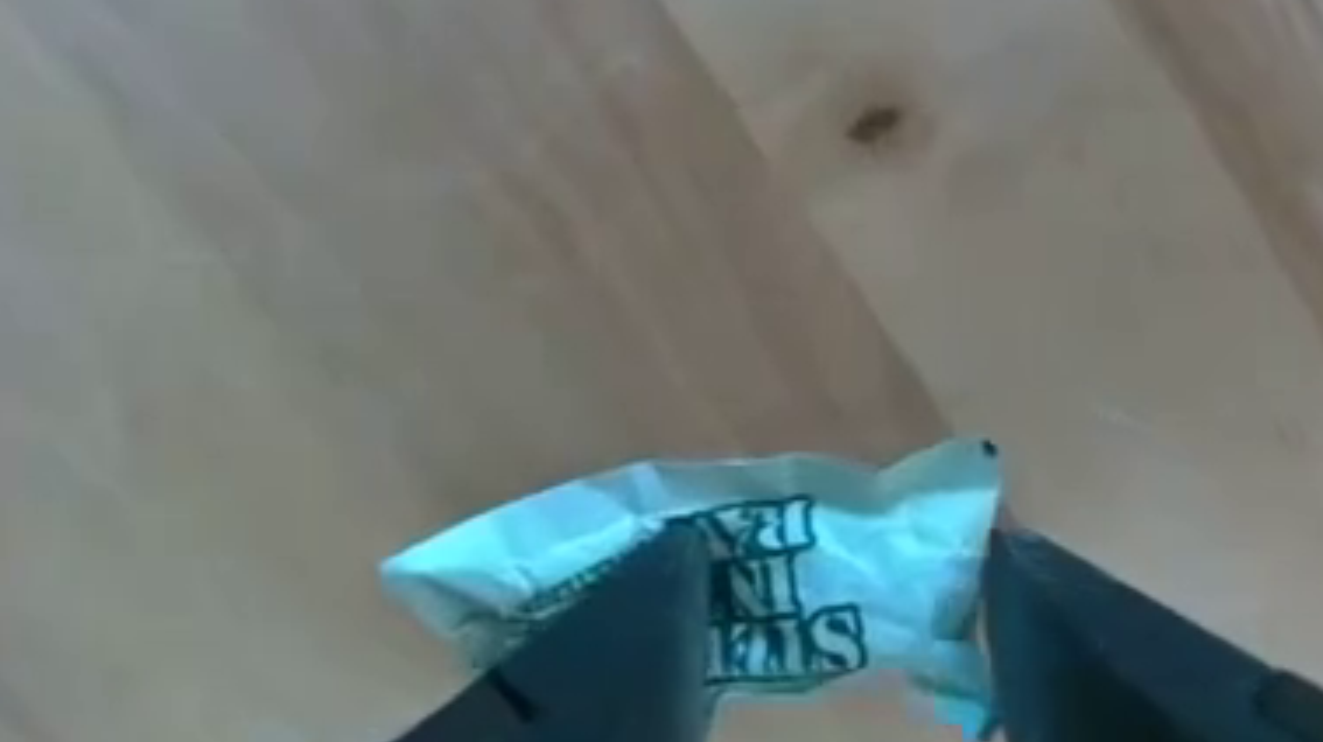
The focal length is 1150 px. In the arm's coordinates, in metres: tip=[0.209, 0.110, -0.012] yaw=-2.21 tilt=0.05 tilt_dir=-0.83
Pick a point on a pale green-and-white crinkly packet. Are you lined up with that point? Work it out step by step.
Pale green-and-white crinkly packet: pixel (848, 540)
Spot straight below the gripper: (871, 591)
Offset right in the picture ≈ -0.002 m
Offset up in the picture ≈ 0.008 m
Picture right, in the arm's axes = (cos(yaw), sin(yaw)) = (cos(-2.21), sin(-2.21)) = (-0.597, -0.803)
Picture up, in the arm's axes = (-sin(yaw), cos(yaw)) = (0.803, -0.597)
Move = offset right · picture right + offset up · picture up = -0.002 · (-0.597, -0.803) + 0.008 · (0.803, -0.597) = (0.008, -0.003) m
Goal = tip + move = (0.209, 0.110) + (0.008, -0.003) = (0.217, 0.107) m
Length of the move = √(0.008² + (-0.003)²) = 0.009 m
Lined up (within 0.02 m)? 0.009 < 0.02, so yes
